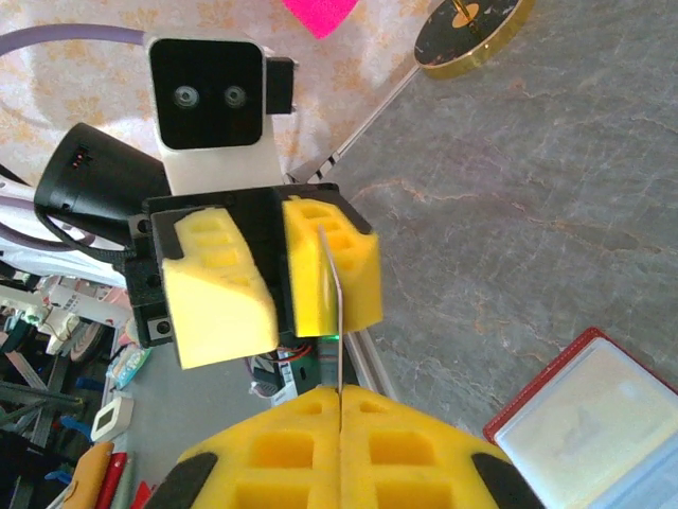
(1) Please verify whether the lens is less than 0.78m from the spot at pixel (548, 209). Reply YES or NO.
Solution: YES
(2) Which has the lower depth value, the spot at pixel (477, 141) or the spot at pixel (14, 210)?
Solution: Should be the spot at pixel (14, 210).
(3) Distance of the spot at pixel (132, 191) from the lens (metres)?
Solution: 0.227m or so.
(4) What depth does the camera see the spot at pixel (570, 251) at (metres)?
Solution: The camera is 0.306m from the spot at pixel (570, 251).
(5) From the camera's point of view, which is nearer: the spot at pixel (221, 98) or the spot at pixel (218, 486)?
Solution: the spot at pixel (218, 486)
